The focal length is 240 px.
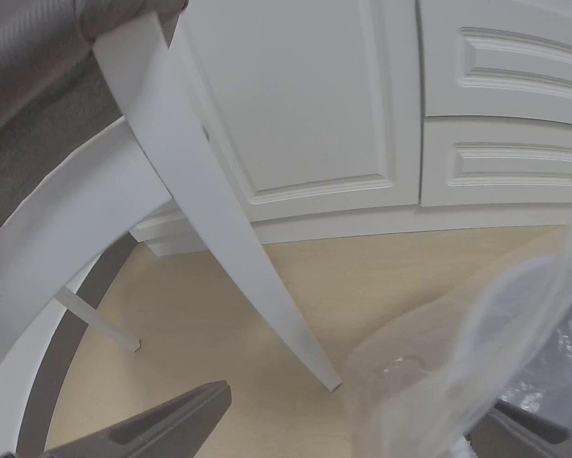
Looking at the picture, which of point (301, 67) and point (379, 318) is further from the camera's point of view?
point (379, 318)

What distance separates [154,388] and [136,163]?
527mm

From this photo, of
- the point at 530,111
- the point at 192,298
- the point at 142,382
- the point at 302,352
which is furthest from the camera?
the point at 192,298

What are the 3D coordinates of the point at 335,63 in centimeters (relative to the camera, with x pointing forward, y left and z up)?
(31.9, -6.2, 24.8)

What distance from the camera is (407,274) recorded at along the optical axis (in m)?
0.421

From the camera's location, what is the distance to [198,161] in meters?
0.105

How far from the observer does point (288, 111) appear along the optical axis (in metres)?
0.387

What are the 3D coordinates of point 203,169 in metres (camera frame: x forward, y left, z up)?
(0.108, 0.037, 0.027)

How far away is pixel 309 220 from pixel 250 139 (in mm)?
216

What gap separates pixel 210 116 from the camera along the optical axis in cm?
42.2

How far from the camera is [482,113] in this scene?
0.931ft

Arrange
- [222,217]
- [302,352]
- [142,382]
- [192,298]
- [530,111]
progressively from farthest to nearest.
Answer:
[192,298]
[142,382]
[530,111]
[302,352]
[222,217]

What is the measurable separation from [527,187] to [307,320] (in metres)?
0.521

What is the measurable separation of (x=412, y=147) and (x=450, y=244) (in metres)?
0.232

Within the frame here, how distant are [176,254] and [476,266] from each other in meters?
0.819

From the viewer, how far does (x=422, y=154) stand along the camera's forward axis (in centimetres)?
37.3

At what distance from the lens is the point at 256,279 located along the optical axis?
146 millimetres

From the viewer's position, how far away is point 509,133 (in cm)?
28.7

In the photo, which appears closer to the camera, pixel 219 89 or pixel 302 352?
pixel 302 352

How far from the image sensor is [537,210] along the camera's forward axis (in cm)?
35.3

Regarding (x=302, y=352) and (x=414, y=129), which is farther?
(x=414, y=129)

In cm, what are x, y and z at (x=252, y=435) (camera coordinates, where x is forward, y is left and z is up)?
(29.1, 6.9, -31.4)

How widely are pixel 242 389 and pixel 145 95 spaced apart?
1.392 ft
